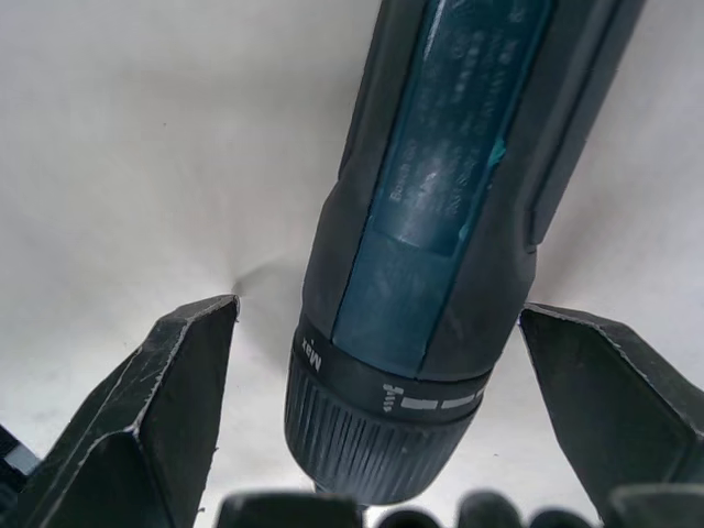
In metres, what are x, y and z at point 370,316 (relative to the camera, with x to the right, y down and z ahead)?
(0.003, 0.009, 0.072)

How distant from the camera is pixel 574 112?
63 mm

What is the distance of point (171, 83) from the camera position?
87 millimetres

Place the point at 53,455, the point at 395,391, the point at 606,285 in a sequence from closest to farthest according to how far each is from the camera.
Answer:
the point at 53,455, the point at 395,391, the point at 606,285

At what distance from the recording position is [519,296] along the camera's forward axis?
7.4 centimetres

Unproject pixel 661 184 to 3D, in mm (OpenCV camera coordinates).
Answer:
(62, -16, 88)

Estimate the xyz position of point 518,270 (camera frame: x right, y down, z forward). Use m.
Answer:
(0.027, 0.001, 0.070)

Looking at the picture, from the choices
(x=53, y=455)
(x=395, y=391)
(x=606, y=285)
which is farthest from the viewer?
(x=606, y=285)

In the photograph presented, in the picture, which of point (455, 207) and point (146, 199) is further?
point (146, 199)

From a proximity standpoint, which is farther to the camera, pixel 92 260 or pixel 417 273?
pixel 92 260

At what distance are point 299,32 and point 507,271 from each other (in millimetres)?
58

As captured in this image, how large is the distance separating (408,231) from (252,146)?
0.04m

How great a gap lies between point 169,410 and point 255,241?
0.04 metres

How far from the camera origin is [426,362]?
72 millimetres

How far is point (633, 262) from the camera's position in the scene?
96 mm

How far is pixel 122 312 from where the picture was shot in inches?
4.46

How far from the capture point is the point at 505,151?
6.3 cm

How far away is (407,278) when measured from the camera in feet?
0.22

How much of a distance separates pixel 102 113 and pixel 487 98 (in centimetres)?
7.9

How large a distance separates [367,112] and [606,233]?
0.201ft

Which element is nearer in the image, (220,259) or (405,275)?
(405,275)

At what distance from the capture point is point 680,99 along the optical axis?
80 mm
